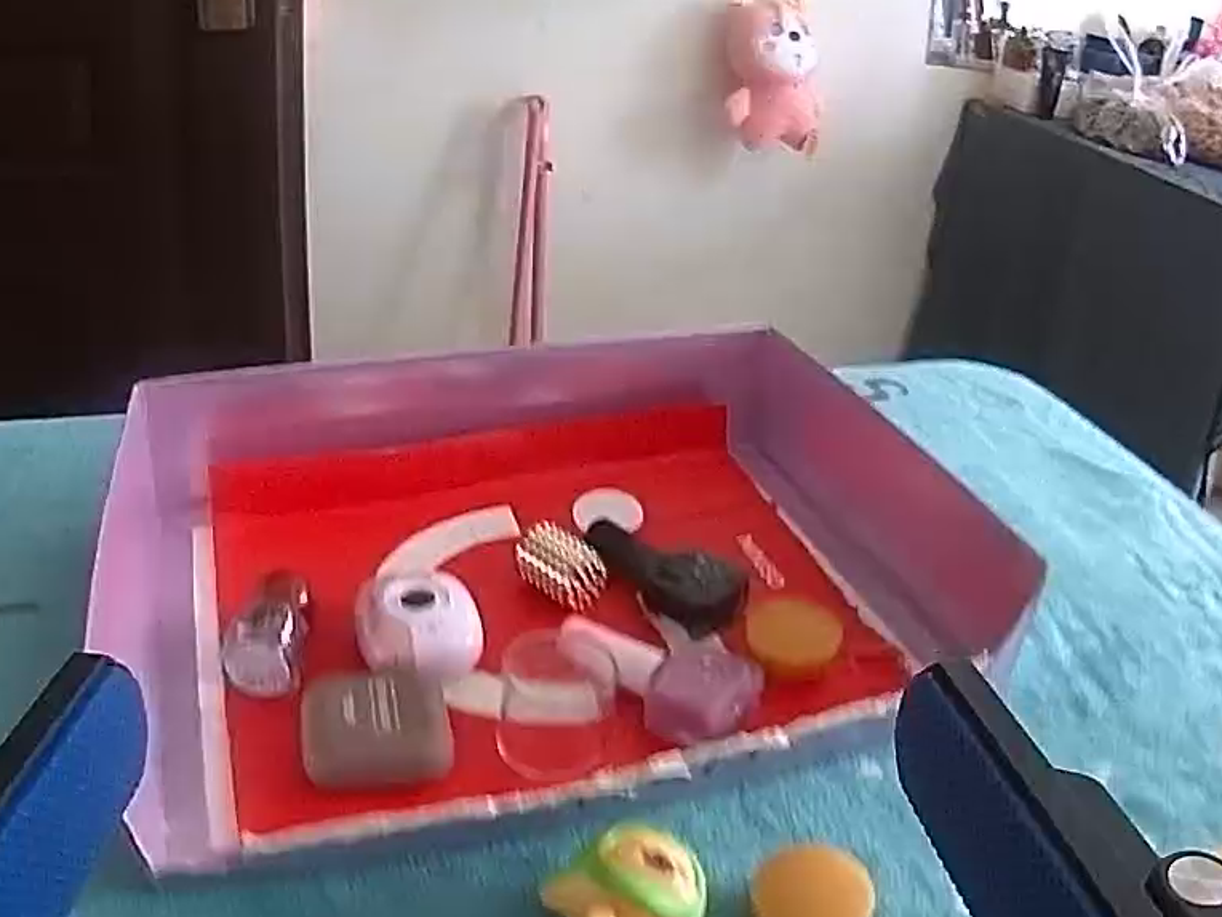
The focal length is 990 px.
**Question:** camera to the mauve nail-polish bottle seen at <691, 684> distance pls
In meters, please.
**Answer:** 0.317 meters

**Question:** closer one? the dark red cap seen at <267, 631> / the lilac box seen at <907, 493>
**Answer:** The dark red cap

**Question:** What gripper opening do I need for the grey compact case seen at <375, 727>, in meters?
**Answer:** 0.048 meters

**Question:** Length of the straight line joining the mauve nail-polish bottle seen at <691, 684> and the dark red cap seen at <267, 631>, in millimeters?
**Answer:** 145 millimeters

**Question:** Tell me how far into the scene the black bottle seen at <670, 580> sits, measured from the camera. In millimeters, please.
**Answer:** 367 millimeters

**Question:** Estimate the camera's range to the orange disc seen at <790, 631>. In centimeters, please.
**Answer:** 34.3 centimeters

